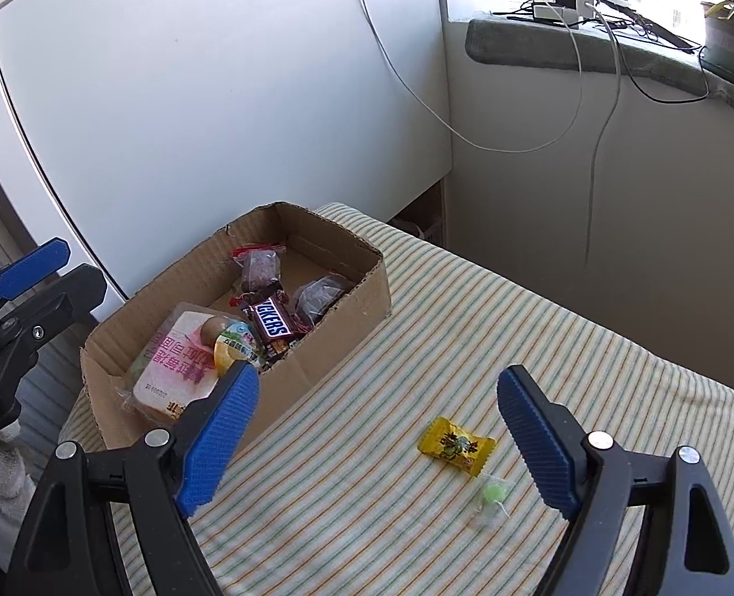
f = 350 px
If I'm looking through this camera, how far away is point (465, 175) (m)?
approx. 0.661 m

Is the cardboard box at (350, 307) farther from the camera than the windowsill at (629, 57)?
no

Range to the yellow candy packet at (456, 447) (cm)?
approx. 20.8 cm

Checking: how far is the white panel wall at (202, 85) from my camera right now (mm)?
approx. 274 mm

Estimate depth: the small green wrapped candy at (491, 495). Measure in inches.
approx. 7.3 in

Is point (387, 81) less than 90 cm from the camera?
yes

